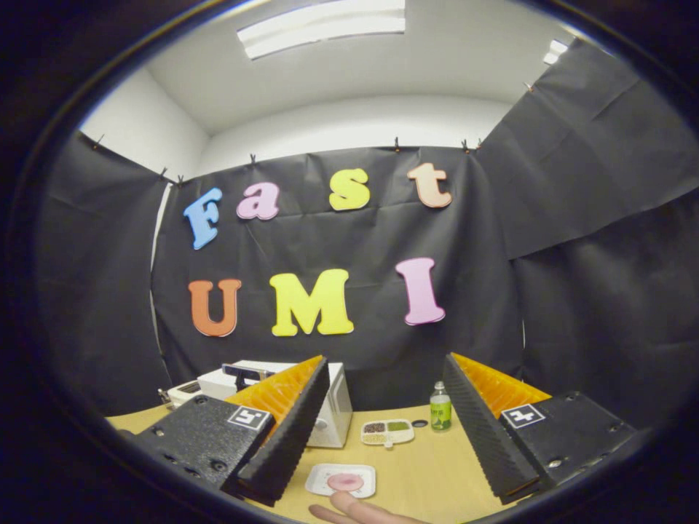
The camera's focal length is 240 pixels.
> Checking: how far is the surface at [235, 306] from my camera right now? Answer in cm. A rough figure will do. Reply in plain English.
It's 96 centimetres away.
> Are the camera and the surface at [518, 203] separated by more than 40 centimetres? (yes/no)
Yes
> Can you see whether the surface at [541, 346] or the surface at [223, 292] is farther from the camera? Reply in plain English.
The surface at [223, 292] is deeper.
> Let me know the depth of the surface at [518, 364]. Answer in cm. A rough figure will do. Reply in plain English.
Roughly 71 centimetres.
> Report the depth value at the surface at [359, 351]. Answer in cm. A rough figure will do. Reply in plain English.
Around 86 centimetres.
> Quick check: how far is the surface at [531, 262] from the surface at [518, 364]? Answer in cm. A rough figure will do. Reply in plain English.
Just about 51 centimetres.
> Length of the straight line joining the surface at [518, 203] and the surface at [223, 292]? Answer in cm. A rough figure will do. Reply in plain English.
Approximately 138 centimetres.
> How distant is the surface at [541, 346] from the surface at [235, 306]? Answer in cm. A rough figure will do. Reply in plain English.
Roughly 131 centimetres.
